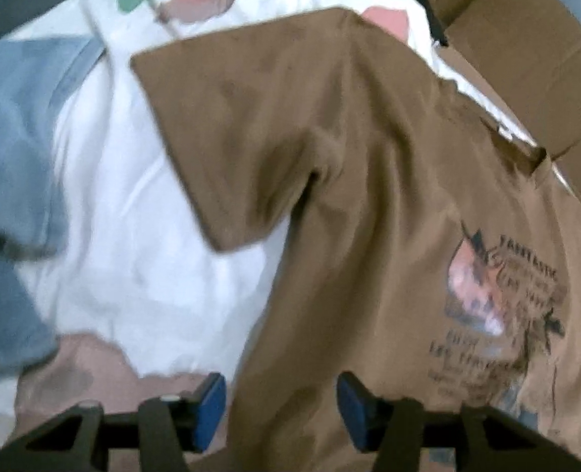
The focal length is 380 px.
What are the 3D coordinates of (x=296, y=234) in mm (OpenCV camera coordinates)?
(4, -1, 242)

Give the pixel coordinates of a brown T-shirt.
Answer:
(385,220)

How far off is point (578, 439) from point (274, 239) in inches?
16.48

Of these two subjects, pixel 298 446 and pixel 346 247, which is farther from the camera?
pixel 346 247

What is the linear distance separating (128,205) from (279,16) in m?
0.234

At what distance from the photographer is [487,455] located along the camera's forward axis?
6.0 centimetres

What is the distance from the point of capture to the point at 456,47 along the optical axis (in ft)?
1.829

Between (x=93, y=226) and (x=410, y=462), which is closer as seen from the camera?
(x=410, y=462)

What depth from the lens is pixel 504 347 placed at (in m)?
0.279

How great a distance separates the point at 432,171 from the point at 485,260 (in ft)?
0.316

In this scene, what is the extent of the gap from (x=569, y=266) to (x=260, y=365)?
42.5 cm

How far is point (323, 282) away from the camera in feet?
0.774

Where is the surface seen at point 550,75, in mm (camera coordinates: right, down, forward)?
(423, -281, 464)

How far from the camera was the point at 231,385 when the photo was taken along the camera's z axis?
0.665 ft

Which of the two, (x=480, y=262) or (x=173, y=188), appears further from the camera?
(x=480, y=262)

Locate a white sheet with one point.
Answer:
(143, 220)

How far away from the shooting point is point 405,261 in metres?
0.270

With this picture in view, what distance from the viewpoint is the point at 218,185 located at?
0.767 feet

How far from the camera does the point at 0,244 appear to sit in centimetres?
17.1
